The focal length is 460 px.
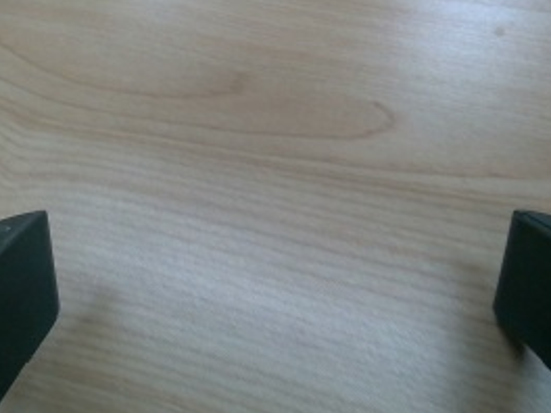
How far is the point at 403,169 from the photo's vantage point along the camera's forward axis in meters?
0.117

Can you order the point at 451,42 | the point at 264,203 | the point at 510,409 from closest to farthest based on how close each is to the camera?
1. the point at 510,409
2. the point at 264,203
3. the point at 451,42

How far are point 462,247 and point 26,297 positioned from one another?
0.091 meters

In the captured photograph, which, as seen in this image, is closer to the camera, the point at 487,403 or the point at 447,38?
the point at 487,403

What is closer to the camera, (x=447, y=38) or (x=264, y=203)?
(x=264, y=203)

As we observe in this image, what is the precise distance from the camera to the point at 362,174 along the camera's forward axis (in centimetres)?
11.6

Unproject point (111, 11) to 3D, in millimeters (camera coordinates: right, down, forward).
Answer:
(-54, -65, 144)

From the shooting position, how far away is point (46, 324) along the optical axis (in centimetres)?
8.4

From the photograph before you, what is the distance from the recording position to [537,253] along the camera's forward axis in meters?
0.078

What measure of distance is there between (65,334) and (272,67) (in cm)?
9.0

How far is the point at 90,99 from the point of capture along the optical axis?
0.127 m

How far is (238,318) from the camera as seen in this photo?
0.327 feet

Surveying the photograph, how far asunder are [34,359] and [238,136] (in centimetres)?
7.2

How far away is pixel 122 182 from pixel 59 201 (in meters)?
0.017

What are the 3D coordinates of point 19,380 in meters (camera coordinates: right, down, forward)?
(-0.054, 0.037, 0.093)

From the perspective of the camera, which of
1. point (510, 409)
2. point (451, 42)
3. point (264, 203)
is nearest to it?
point (510, 409)

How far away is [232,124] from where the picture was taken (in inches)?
4.85

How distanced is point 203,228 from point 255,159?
0.91 inches

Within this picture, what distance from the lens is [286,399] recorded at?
9.3 cm

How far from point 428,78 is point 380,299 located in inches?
2.61

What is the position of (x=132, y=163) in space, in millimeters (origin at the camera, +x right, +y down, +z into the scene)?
(-38, -11, 118)

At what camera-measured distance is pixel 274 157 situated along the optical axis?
118mm
